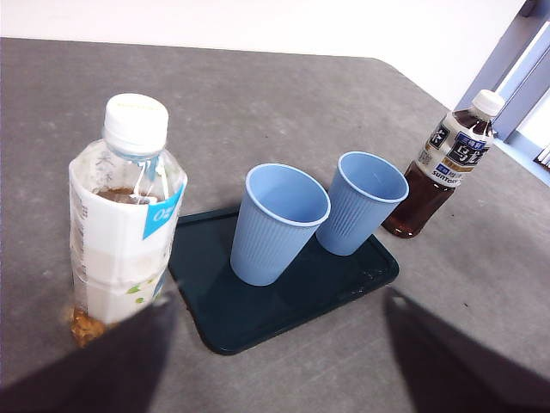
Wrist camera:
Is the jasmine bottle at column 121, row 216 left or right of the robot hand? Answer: left
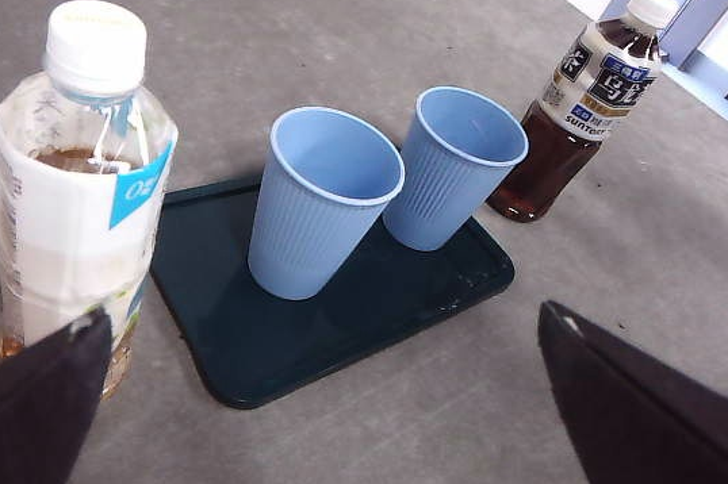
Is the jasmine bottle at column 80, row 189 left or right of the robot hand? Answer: left
